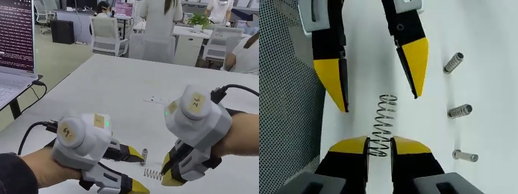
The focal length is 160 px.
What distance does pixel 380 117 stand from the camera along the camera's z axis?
0.245 metres

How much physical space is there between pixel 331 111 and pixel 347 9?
8.50 inches

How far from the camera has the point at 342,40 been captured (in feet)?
0.372

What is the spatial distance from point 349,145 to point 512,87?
13.48 inches

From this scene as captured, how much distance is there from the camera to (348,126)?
9.47 inches

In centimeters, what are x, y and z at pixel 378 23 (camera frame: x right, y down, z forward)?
(-1.8, -14.3, 28.5)

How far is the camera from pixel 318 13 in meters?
0.097

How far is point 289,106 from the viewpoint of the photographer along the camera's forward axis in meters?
0.217

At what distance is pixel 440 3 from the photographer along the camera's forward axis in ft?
1.002

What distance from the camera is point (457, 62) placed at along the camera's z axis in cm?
21.9

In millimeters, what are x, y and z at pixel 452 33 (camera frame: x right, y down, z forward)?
(133, -125, 287)

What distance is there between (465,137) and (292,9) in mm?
361

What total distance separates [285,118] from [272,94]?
0.141 feet

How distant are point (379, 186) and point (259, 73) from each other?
243mm

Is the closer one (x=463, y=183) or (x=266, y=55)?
(x=463, y=183)

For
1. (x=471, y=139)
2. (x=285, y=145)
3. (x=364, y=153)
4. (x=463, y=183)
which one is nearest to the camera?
(x=463, y=183)

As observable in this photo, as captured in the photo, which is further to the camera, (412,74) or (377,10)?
(377,10)

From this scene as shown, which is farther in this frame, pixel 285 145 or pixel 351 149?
pixel 285 145

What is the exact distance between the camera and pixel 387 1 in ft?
0.340

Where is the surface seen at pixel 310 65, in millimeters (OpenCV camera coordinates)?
(-139, -53, 253)

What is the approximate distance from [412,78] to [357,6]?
0.262m

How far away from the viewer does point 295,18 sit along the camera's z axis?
0.677 ft

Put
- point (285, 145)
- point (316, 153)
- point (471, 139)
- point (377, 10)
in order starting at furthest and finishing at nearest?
point (377, 10), point (316, 153), point (471, 139), point (285, 145)
